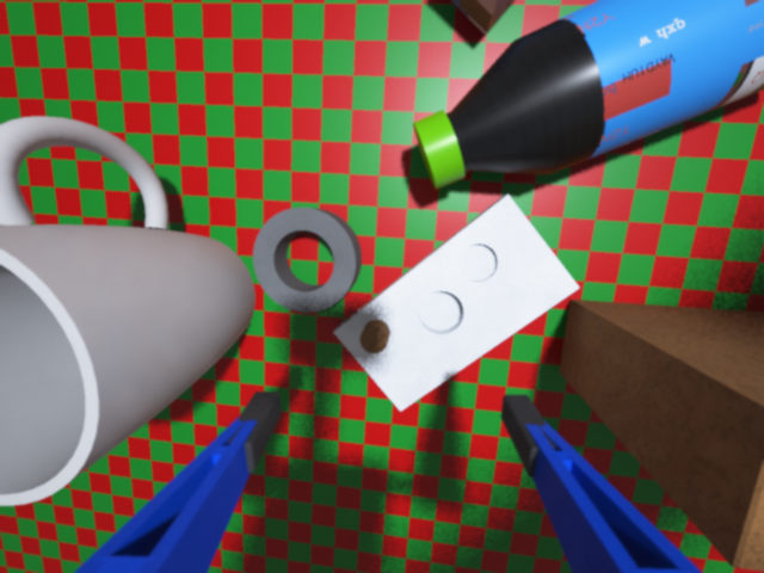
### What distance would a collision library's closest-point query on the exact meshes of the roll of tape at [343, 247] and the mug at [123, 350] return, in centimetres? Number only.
1.0

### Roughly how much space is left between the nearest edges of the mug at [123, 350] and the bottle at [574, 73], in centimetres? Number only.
10.9

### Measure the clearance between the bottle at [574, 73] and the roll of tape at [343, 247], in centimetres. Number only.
4.8

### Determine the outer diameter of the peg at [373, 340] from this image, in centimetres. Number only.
1.4

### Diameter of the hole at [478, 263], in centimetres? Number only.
2.0

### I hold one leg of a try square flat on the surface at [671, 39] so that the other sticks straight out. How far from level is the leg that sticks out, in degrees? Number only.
88

